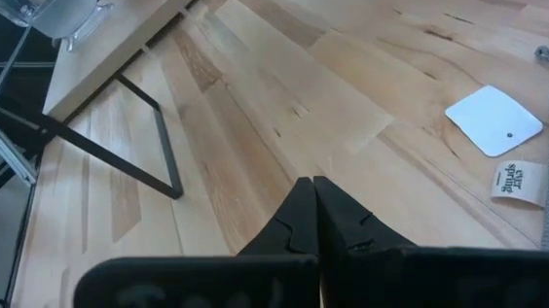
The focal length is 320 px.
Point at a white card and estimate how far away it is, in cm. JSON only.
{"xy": [488, 115], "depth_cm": 21.0}
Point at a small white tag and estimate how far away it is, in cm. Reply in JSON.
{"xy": [521, 176], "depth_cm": 17.7}
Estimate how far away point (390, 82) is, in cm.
27.0
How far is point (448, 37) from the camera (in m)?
0.262
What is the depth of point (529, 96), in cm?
20.3
